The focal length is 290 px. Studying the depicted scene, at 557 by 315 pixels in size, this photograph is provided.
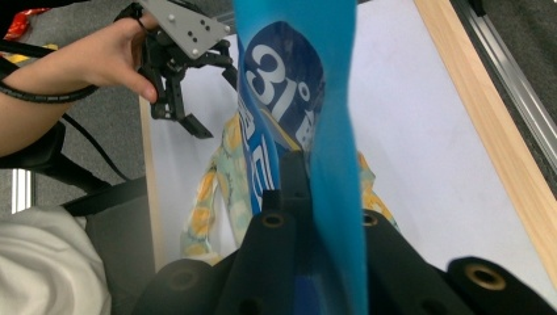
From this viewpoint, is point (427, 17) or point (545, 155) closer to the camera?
point (427, 17)

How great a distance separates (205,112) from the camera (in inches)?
18.93

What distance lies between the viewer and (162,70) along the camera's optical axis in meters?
0.336

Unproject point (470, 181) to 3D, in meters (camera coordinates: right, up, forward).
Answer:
(0.278, -0.036, 0.409)

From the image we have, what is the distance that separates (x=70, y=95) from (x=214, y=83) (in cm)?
21.0

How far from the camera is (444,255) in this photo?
387mm

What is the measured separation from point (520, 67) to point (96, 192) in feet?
4.868

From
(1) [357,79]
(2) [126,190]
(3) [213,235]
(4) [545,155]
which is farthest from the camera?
(4) [545,155]

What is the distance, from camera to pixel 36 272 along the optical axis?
45.7 centimetres

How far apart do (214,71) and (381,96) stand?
0.286m

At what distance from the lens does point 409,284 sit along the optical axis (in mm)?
53

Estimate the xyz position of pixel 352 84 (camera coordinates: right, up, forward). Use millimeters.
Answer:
(122, 119, 468)

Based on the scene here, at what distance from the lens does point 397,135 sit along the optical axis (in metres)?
0.437

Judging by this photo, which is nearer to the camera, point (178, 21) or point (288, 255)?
point (288, 255)

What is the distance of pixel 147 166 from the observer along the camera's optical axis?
46.8cm

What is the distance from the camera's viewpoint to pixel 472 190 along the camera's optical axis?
1.330ft

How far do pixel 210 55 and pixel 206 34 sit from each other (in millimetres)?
35
